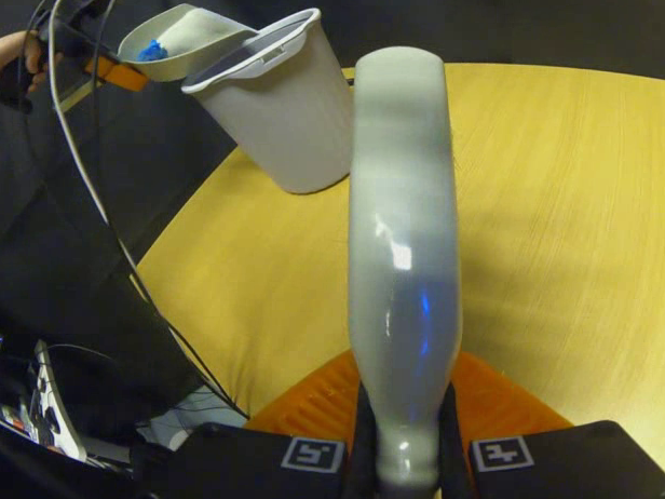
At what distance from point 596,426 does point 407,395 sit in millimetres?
53

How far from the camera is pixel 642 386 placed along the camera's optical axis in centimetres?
18.0

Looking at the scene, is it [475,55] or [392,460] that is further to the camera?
[475,55]

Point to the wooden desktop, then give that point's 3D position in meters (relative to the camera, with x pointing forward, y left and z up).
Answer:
(652, 269), at (0.221, -0.294, -0.033)

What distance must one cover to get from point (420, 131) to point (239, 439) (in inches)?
4.24

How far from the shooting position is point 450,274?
0.086m

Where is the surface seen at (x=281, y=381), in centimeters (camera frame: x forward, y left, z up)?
(34.8, 6.0, -16.1)

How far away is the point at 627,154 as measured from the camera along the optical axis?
286mm

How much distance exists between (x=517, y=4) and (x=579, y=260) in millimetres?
450

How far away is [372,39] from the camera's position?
580 mm

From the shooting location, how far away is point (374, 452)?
0.077 m

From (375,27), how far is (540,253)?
0.576 metres

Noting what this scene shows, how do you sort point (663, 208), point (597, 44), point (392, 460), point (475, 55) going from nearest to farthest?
point (392, 460), point (663, 208), point (597, 44), point (475, 55)

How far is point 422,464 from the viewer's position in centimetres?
8.0

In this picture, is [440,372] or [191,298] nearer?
[440,372]

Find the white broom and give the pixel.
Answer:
(402, 247)

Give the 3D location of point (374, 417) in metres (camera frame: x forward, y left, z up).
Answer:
(0.091, -0.010, -0.057)

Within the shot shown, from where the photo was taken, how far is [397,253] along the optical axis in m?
0.087

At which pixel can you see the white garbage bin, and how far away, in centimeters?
[280,102], 36.3 centimeters

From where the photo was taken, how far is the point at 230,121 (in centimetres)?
38.5
